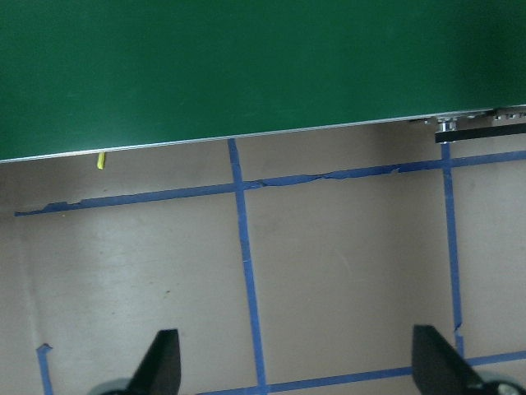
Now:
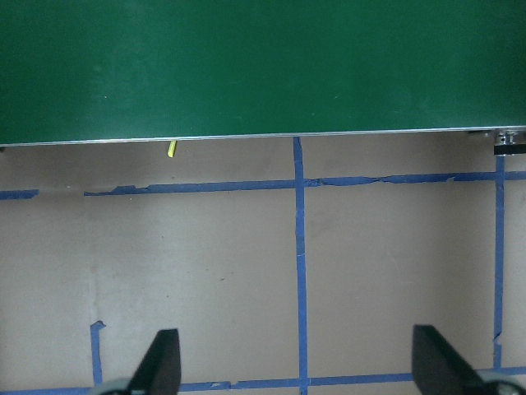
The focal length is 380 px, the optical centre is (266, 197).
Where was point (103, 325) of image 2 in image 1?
[50, 348]
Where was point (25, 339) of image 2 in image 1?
out of view
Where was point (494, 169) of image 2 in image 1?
[440, 157]
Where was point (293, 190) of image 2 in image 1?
[233, 194]
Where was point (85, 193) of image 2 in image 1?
[15, 213]
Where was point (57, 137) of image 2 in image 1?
out of view
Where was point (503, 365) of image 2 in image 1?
[466, 356]
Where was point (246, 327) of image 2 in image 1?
[197, 339]
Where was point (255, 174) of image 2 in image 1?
[191, 181]
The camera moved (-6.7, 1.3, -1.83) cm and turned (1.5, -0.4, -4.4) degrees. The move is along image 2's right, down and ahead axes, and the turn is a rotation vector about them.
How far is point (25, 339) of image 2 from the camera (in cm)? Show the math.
Match in image 1: out of view, so can't triangulate
Estimated depth ≈ 45.5 cm
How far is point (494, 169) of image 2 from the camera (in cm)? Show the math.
Match in image 1: (440, 157)
Lens distortion: small
Corrected for the turn = (440, 157) rotated by (-1.5, 0.4, 4.4) degrees = (445, 180)
Parallax in x = 445 - 494 = -49 px
Pixels from centre = 445 - 266 = 179 px
Depth = (focal length · move right - pixels from centre · move ahead) / parallax = (380 · (-6.7) - 179 · (-1.83)) / (-49) = (-2546 - (-327.57)) / (-49) = -2218.43 / (-49) = 45.3 cm
